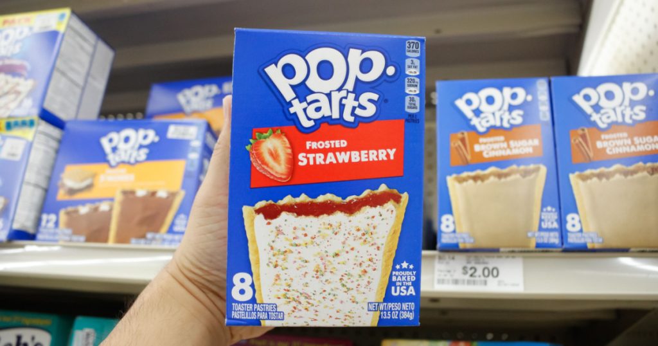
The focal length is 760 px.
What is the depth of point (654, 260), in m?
0.719
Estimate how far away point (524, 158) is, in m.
0.768
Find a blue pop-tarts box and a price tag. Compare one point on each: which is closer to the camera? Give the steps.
Blue pop-tarts box: at (326, 179), depth ~ 57.1 cm
Price tag: at (478, 273), depth ~ 74.7 cm
Comparison: 57.1 < 74.7
Closer to the camera: blue pop-tarts box
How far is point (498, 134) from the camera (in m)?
0.778
